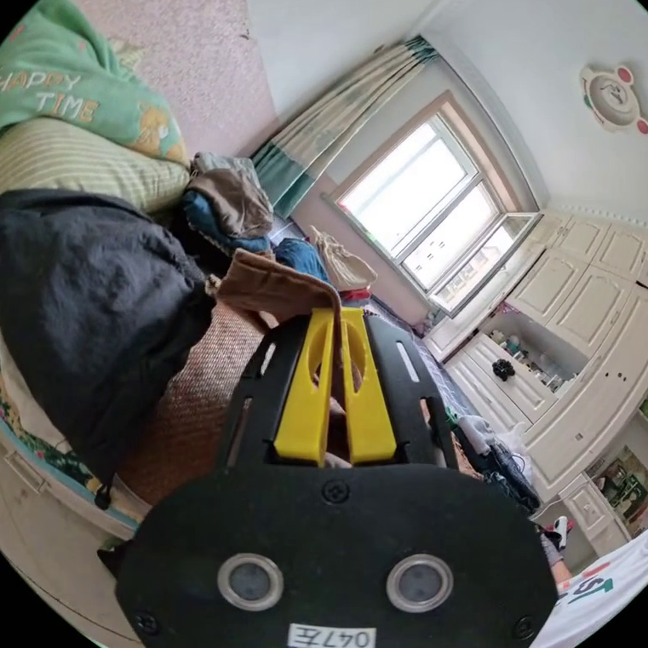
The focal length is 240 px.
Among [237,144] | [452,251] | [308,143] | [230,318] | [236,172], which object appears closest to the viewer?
[230,318]

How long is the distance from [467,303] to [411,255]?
1.22 m

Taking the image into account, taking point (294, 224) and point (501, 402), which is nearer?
point (501, 402)

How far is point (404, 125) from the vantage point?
2553 millimetres

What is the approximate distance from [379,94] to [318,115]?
89.4 centimetres

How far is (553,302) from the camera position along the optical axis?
214.6 centimetres

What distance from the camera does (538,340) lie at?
8.332 ft

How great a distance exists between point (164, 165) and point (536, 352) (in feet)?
14.32

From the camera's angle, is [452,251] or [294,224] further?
[452,251]

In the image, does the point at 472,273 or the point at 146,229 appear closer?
the point at 146,229

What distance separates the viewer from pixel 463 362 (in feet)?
9.77

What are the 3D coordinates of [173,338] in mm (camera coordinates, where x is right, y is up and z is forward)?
(-205, -22, 293)

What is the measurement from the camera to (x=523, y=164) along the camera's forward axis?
248.1cm

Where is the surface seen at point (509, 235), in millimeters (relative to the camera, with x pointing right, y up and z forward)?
(3217, 1491, 3204)

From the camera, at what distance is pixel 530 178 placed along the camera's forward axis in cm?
258.2

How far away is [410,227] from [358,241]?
1091 millimetres

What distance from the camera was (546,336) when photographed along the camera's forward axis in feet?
7.38

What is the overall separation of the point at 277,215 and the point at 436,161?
2.77 meters

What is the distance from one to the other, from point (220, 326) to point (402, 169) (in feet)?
12.45

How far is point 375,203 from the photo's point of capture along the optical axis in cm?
332.9

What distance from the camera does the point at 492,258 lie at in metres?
3.31

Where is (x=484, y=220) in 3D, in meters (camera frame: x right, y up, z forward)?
(2.978, 1.889, 3.557)

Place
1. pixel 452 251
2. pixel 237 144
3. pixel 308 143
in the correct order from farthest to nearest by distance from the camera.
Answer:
pixel 452 251
pixel 308 143
pixel 237 144
